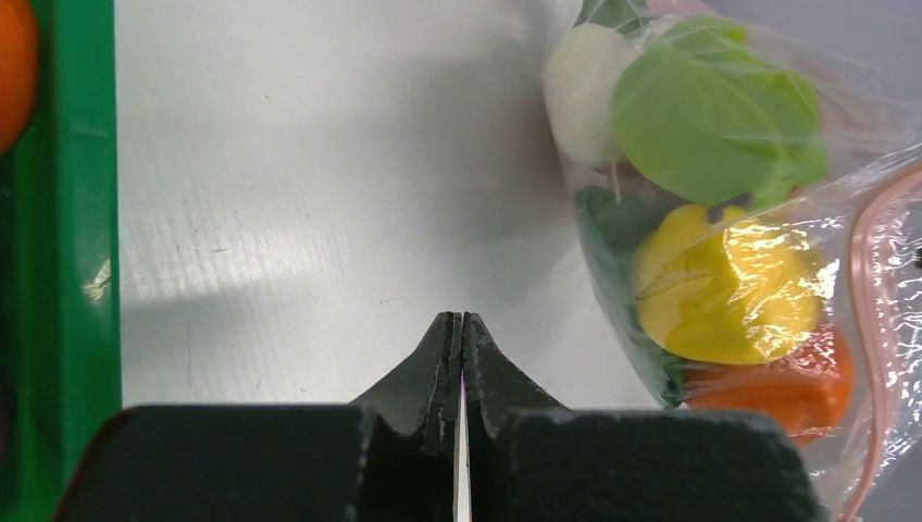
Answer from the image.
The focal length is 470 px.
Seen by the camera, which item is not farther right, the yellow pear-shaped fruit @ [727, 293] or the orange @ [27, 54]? the orange
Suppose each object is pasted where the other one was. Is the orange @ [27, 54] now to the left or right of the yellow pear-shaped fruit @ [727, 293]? right
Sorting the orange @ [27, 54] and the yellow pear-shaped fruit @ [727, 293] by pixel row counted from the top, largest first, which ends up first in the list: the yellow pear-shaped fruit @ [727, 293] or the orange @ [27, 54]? the yellow pear-shaped fruit
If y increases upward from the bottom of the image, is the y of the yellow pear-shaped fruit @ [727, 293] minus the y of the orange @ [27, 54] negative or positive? negative
